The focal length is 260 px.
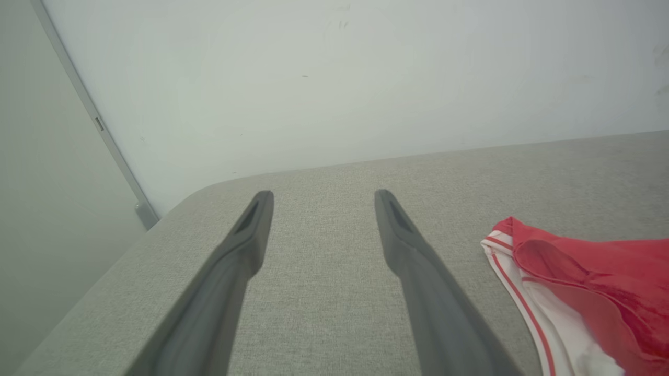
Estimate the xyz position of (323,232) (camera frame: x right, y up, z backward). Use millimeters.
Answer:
(-15, -66, -322)

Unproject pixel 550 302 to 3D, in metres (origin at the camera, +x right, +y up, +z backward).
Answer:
(0.170, -0.097, -0.194)

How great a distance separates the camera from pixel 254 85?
2.098 feet

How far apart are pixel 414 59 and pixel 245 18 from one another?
398 mm

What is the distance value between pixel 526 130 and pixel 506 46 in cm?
22.0

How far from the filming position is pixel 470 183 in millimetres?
362

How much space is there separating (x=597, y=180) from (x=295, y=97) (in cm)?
58.8

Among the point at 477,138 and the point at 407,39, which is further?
the point at 477,138

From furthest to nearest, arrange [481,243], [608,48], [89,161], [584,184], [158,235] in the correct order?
[89,161]
[608,48]
[158,235]
[584,184]
[481,243]

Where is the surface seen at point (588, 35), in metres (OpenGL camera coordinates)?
(0.559, 0.320, -0.528)

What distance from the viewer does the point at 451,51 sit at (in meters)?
0.569

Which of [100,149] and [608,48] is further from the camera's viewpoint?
[100,149]

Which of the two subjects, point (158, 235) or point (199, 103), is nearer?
point (158, 235)

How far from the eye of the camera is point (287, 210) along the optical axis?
38.5 centimetres

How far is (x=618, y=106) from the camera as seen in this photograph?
1.929 feet

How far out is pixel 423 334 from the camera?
61 millimetres

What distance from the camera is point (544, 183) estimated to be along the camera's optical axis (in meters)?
0.330

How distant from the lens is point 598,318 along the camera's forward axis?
0.530 ft

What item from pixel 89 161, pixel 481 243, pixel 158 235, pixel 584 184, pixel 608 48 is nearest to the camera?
pixel 481 243

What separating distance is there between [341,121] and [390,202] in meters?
0.591

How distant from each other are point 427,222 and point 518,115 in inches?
20.30

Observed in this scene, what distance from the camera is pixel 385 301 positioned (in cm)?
22.9

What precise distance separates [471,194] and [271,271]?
27.1cm
